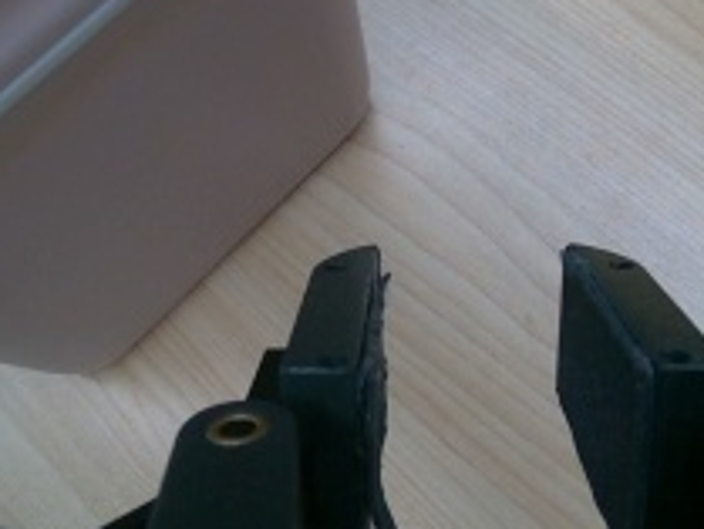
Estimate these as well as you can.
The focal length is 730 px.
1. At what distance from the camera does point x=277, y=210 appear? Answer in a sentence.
In this image, the depth of point x=277, y=210 is roughly 10.2 inches.
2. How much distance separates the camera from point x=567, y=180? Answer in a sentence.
From the viewpoint of this photo, point x=567, y=180 is 9.8 inches away.
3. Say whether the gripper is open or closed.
Open, with nothing between the fingers.
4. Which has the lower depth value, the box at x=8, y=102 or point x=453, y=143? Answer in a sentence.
Comparing how far the box at x=8, y=102 and point x=453, y=143 are from the camera, the nearer is the box at x=8, y=102.
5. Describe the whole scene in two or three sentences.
A black two-fingered gripper reaches in from the bottom of the view over a light wood-grain surface. At the upper left is part of a smooth, pinkish-grey box-like container with rounded corners and a pale strip along its upper edge. Nothing is held between the fingers.
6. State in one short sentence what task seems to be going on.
The gripper is positioned near a container on a wooden surface, but the exact task isn't clear.
